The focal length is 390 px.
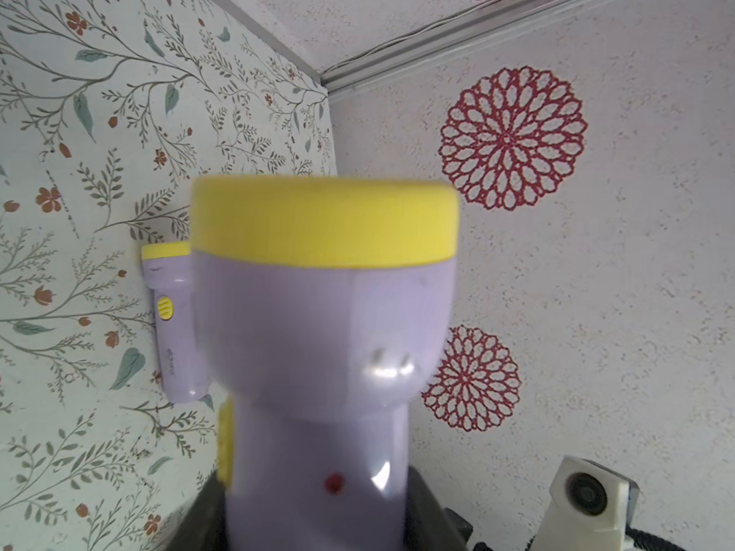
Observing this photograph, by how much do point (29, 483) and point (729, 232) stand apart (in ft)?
2.538

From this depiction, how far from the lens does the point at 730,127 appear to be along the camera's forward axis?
564 mm

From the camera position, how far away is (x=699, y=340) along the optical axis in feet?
1.952

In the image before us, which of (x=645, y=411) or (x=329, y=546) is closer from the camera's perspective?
(x=329, y=546)

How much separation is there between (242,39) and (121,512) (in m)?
0.460

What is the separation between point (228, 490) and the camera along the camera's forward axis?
0.241 feet

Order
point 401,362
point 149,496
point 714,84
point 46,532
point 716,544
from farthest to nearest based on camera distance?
point 716,544 > point 714,84 > point 149,496 > point 46,532 > point 401,362

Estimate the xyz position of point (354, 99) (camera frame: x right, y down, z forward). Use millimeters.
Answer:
(-30, -310, 729)

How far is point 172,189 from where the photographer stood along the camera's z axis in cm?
32.3

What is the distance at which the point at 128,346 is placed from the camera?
0.270m

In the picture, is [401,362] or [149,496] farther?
[149,496]

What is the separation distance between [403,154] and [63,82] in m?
0.543

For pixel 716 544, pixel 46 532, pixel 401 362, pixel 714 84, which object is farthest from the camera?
pixel 716 544

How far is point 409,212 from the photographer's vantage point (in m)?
0.063

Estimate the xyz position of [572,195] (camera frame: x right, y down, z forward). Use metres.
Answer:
(0.301, -0.114, 0.628)

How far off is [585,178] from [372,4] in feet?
1.284

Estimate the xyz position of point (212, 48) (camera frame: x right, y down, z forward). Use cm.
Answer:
(-16.6, -22.6, 39.4)

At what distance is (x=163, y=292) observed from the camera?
276mm

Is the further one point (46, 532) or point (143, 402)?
point (143, 402)

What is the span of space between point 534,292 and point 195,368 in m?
0.539

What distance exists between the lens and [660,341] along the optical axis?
610 millimetres

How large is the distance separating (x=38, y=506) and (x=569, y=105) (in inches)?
28.81

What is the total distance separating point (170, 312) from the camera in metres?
0.277
